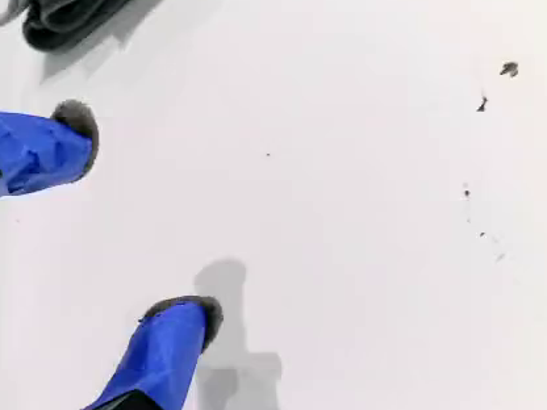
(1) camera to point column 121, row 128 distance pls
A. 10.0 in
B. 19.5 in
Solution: A. 10.0 in
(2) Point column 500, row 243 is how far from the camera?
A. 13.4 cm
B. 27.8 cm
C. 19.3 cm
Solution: A. 13.4 cm
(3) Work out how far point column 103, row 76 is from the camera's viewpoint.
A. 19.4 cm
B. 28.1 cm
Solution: B. 28.1 cm
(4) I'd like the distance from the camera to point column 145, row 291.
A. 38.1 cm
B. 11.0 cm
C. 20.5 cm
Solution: C. 20.5 cm
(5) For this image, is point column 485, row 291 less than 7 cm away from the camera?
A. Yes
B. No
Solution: B. No
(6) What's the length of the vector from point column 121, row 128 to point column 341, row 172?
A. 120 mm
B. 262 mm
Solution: A. 120 mm
